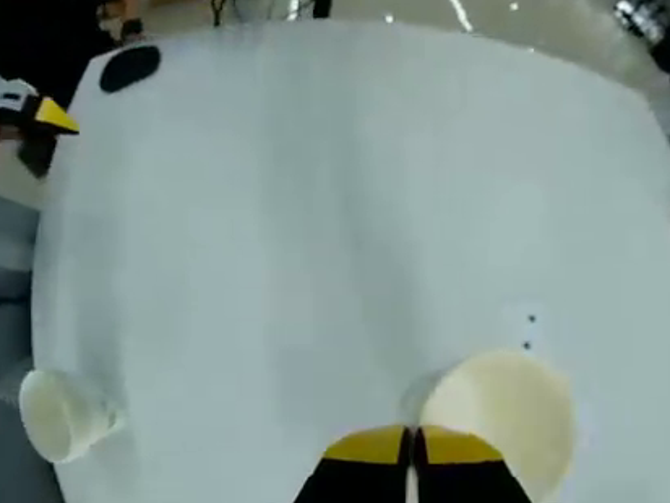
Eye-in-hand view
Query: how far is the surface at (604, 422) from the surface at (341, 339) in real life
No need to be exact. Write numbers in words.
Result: Three hundred seventy-two millimetres
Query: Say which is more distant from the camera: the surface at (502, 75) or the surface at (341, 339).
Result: The surface at (502, 75)
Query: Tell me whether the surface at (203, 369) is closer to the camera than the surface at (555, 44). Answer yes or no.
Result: Yes
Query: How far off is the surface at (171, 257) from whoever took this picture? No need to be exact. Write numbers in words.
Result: Three hundred twenty-eight millimetres
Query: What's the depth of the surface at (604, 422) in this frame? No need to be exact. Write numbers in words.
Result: Three hundred nine millimetres
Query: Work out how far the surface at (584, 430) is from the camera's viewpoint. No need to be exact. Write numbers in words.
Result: Three hundred five millimetres
